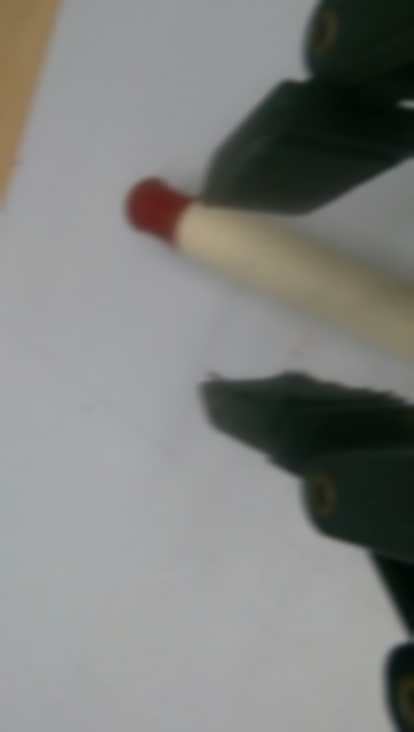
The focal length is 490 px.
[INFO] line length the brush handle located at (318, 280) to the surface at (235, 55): 10.0 cm
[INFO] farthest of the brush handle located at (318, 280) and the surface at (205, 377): the surface at (205, 377)
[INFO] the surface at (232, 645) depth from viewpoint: 19.2 cm
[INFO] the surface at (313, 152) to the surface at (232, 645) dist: 18.2 cm
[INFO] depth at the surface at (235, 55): 17.8 cm
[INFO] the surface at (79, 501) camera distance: 23.5 cm
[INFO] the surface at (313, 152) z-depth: 7.6 cm
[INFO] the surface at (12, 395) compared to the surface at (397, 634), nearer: the surface at (397, 634)
